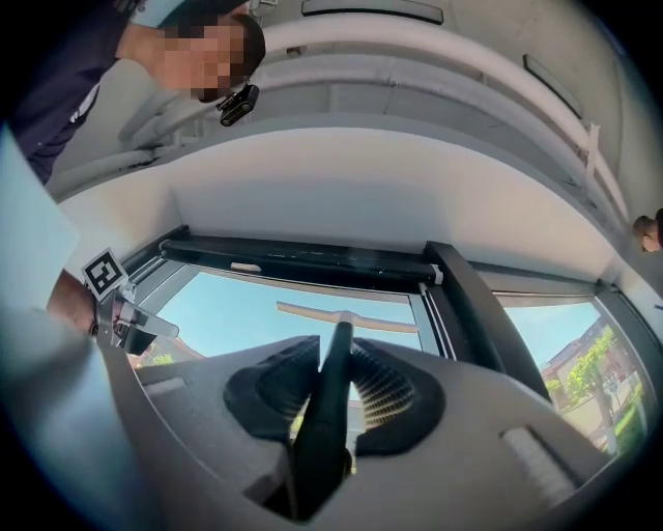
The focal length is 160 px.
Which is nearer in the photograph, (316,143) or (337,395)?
(337,395)

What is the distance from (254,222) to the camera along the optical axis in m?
0.404

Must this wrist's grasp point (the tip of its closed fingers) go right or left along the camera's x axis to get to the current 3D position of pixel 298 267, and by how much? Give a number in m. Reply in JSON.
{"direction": "left", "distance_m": 0.065}

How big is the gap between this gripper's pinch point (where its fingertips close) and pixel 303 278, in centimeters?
20.4

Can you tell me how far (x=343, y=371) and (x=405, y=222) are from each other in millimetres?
353

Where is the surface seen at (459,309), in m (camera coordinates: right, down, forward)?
(0.207, 0.075, 0.219)

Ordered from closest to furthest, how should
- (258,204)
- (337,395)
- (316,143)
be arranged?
(337,395) → (316,143) → (258,204)

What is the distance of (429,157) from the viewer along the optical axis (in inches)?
10.55

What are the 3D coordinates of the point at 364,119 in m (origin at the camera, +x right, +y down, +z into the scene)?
(0.058, -0.297, 0.251)

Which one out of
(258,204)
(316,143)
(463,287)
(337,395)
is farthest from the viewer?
(258,204)

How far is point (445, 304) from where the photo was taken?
0.243 metres

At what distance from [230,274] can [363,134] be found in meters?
0.426

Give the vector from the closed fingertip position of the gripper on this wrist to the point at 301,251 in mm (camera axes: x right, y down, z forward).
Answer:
(-64, -82, 217)

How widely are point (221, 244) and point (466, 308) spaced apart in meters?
0.561

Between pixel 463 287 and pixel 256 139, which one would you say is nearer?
pixel 463 287

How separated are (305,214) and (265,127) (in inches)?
9.13

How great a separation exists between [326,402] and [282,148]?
42.7 cm

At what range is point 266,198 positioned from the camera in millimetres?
366

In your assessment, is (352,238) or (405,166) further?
(352,238)

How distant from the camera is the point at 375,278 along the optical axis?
0.289 m

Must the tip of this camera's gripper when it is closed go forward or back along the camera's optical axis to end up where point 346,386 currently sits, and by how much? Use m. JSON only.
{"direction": "back", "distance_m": 0.023}

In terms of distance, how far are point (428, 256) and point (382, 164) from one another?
0.241 metres

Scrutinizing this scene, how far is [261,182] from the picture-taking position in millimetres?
345

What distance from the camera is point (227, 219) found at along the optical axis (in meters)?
0.409

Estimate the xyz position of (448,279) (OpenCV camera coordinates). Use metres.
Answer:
(0.217, 0.028, 0.266)

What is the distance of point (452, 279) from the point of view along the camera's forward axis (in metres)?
0.256

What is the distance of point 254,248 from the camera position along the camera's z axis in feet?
1.111
